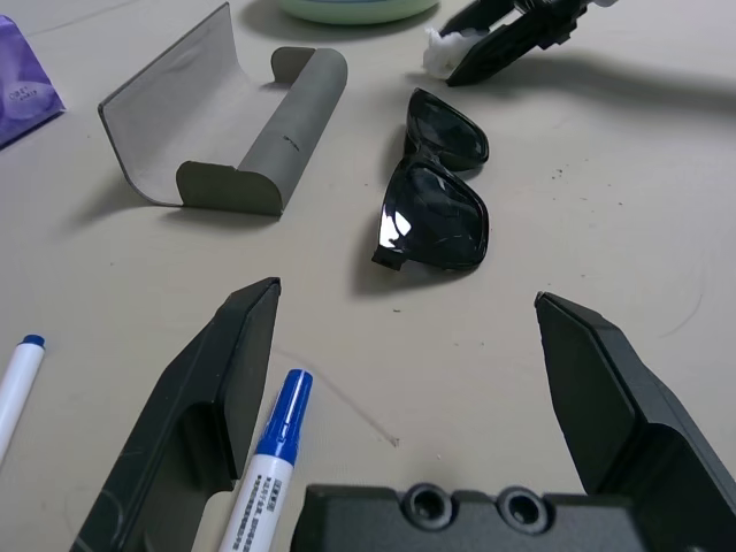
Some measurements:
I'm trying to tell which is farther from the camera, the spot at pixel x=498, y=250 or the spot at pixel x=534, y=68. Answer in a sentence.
Of the spot at pixel x=498, y=250 and the spot at pixel x=534, y=68, the camera is farther from the spot at pixel x=534, y=68.
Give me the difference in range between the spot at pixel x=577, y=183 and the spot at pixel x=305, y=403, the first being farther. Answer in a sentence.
With the spot at pixel x=305, y=403 set to zero depth, the spot at pixel x=577, y=183 sits at 8.9 cm.
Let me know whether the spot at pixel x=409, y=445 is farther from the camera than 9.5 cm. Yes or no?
yes
